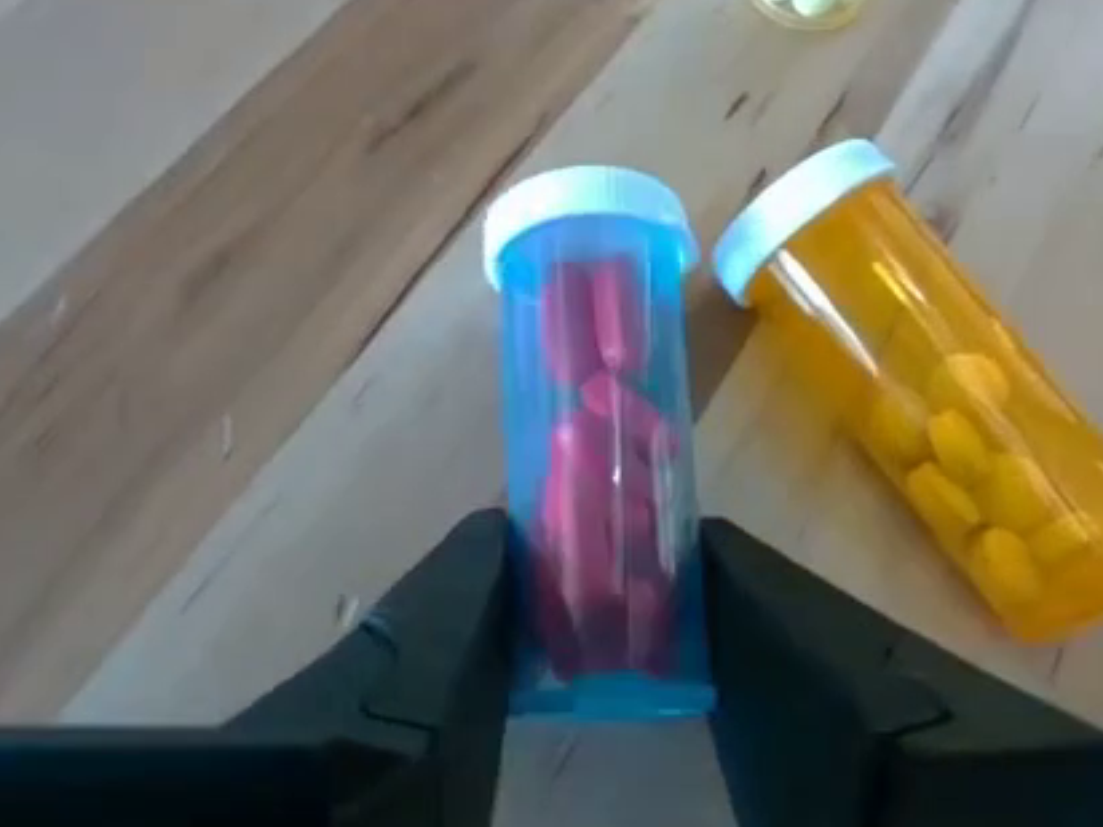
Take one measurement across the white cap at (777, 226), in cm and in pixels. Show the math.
True size ≈ 2.5 cm
Edge pixels: (718, 279), (870, 144)
Size in the image = √((870 - 718)² + (279 - 144)²) = 203 px
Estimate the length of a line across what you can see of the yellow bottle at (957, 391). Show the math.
True size ≈ 2.2 cm
Edge pixels: (873, 459), (1018, 343)
Size in the image = √((1018 - 873)² + (459 - 343)²) = 186 px
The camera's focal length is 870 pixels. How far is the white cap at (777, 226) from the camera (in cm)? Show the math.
Depth = focal length × true size / size in the image = 870 × 2.5 / 203 = 10.7 cm
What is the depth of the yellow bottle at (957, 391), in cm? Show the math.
Depth = focal length × true size / size in the image = 870 × 2.2 / 186 = 10.3 cm
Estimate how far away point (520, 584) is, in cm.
9.3
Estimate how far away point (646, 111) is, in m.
0.142
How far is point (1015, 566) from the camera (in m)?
0.102
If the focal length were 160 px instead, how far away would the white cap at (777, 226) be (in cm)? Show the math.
Depth = focal length × true size / size in the image = 160 × 2.5 / 203 = 2.0 cm
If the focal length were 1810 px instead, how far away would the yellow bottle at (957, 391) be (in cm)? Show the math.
Depth = focal length × true size / size in the image = 1810 × 2.2 / 186 = 21.4 cm
